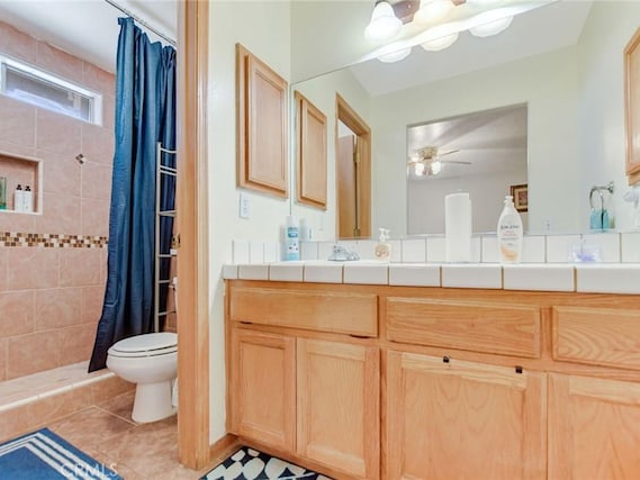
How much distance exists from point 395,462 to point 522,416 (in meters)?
0.41

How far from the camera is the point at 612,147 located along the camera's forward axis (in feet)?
4.08

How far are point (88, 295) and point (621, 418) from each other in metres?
2.95

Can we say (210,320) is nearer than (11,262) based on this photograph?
Yes

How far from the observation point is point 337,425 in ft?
3.78

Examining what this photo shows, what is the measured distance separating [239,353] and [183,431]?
0.35 m

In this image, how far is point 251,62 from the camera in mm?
1525

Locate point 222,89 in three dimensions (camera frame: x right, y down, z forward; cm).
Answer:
(-42, -64, 139)

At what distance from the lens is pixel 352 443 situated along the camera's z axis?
112 cm

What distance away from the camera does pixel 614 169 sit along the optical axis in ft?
4.05

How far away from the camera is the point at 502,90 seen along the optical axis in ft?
4.81

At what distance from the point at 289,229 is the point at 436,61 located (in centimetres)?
105

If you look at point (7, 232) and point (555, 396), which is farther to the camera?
point (7, 232)

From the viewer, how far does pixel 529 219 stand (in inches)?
53.7

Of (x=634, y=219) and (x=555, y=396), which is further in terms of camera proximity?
(x=634, y=219)

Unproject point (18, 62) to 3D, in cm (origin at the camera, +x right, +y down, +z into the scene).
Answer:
(-198, -117, 210)

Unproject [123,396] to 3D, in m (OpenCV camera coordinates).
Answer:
(-1.18, 0.94, 1.94)

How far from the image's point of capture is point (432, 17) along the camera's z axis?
153 cm

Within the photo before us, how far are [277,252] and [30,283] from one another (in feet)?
5.76

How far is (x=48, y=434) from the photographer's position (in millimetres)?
1506

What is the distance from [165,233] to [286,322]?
5.08ft

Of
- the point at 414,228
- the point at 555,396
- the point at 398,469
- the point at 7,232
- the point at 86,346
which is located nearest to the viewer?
the point at 555,396

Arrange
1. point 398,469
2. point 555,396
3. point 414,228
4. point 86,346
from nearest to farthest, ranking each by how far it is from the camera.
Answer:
point 555,396, point 398,469, point 414,228, point 86,346
